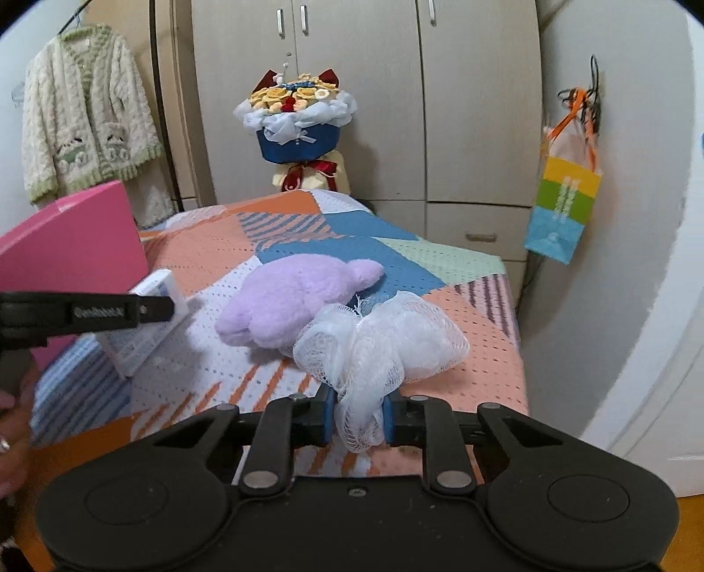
From the look of it, the point at (x=232, y=392) is 178 mm from the camera.
Along the camera's viewing axis, the point at (x=609, y=312) is 444 mm out.
In the real scene, the point at (x=609, y=312) and the point at (x=232, y=392) are separated by 577 mm, point to point.
Comparing the point at (x=361, y=421) and the point at (x=394, y=80), the more distant object is the point at (x=394, y=80).
When the point at (x=161, y=184) and the point at (x=347, y=551) are compared by camera distance, the farther is the point at (x=161, y=184).
The distance between the camera and the point at (x=314, y=173) comes out to 739 mm.
The straight-line distance between the point at (x=314, y=173) and the point at (x=394, y=80) is 367 mm.
The point at (x=347, y=551) lies at a distance from the point at (x=361, y=421) of about 75 mm.
